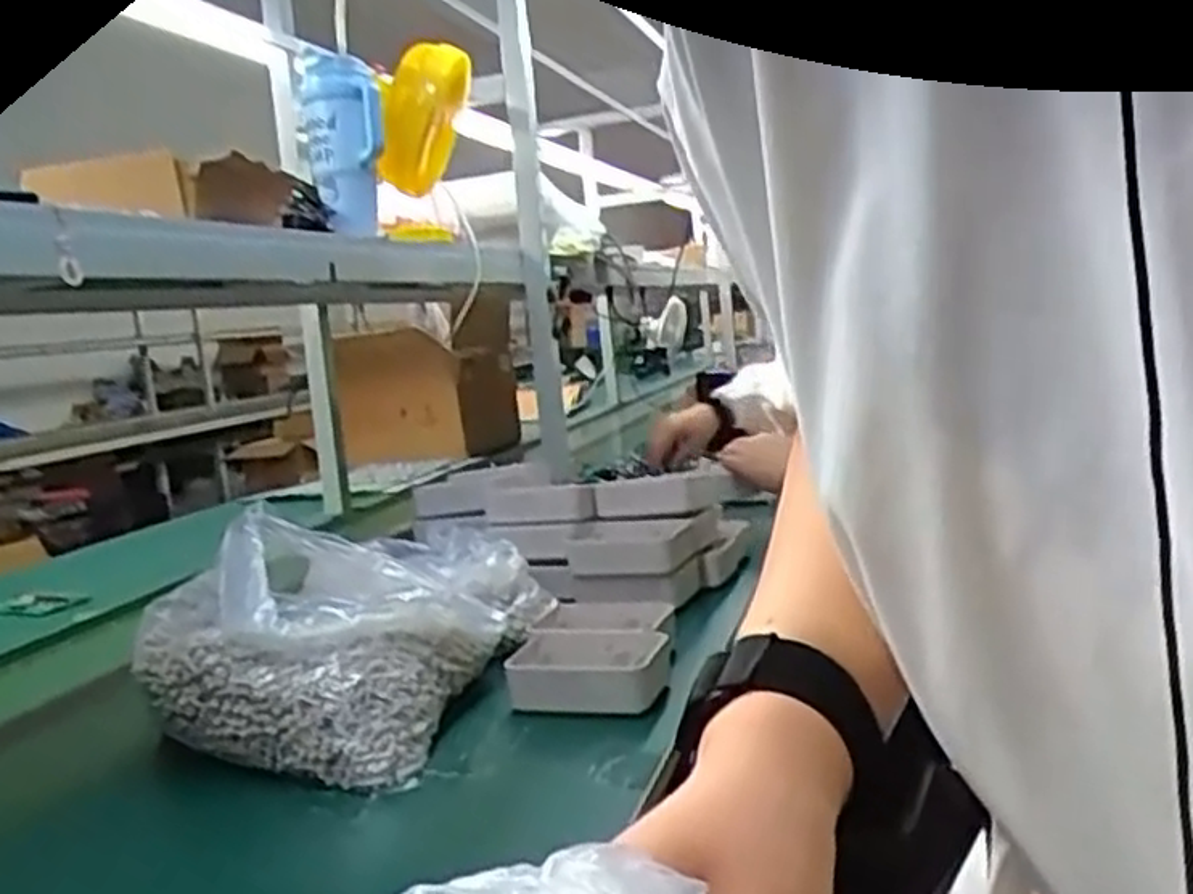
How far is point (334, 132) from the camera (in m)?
1.383
